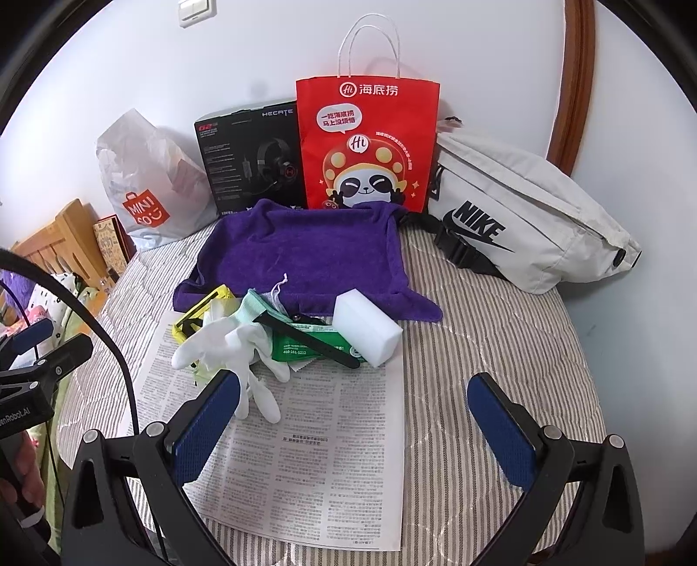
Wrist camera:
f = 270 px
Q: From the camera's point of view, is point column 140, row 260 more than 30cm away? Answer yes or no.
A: Yes.
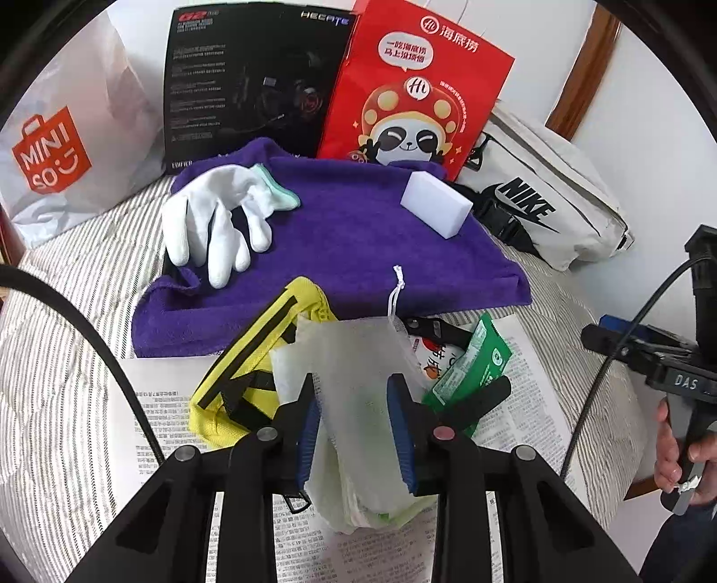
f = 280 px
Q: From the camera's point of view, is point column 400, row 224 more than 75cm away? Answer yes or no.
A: No.
